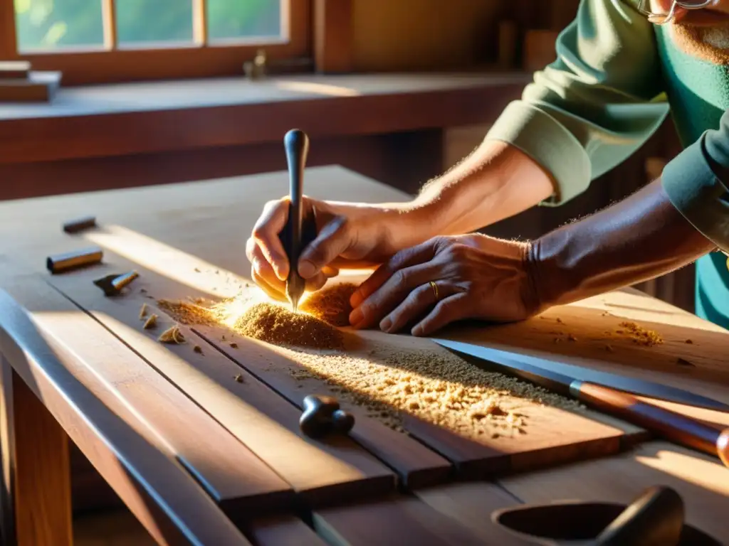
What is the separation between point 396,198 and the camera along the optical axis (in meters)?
1.92

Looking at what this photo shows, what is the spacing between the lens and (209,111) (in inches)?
99.0

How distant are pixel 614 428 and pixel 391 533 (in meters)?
0.30

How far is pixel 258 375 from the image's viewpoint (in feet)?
3.61

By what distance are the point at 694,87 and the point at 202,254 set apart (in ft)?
2.74

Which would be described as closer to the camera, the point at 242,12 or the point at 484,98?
the point at 484,98

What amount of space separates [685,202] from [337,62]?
2.09 m

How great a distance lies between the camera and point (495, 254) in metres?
1.35

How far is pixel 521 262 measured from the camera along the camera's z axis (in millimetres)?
1347

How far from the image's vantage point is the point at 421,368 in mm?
1122

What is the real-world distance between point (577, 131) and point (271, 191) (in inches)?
26.2

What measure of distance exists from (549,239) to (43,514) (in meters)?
0.87

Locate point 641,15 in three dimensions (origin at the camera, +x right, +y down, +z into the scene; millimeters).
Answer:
(451, -420, 1585)

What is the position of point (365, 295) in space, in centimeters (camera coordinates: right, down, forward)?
(0, 3, 135)

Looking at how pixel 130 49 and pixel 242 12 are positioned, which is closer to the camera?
pixel 130 49

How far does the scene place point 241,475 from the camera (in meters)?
0.86

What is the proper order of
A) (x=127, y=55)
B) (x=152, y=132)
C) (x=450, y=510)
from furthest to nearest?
(x=127, y=55), (x=152, y=132), (x=450, y=510)

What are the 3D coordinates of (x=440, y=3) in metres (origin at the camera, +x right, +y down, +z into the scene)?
(0.25, -0.90, 3.24)

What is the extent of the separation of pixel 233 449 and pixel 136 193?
3.86 ft

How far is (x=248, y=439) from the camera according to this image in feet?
3.08

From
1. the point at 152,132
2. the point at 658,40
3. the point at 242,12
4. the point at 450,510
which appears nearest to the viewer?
the point at 450,510

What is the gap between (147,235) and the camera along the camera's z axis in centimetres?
169
